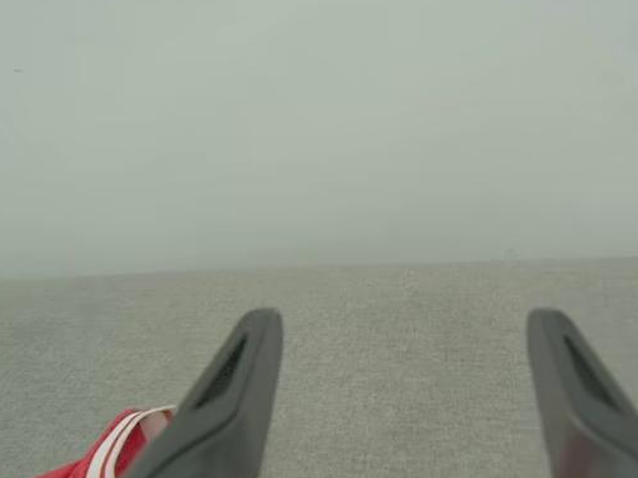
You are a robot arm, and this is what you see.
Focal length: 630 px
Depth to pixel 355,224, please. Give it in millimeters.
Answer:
~694 millimeters.
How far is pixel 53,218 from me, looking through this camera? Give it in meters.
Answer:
~0.789 meters.
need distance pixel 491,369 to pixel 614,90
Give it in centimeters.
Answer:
~35.0 centimeters.
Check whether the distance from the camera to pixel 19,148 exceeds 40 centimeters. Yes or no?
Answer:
Yes.
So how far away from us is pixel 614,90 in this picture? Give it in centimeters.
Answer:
~56.4 centimeters.
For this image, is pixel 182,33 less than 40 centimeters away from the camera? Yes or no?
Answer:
No.
